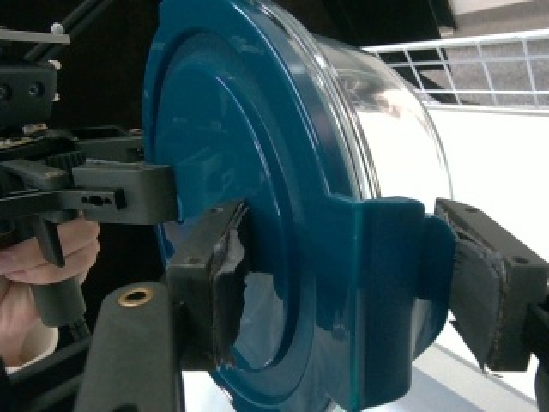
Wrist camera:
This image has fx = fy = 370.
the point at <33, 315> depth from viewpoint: 10.1 in.
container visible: Yes.
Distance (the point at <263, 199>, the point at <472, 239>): 1.9 in.
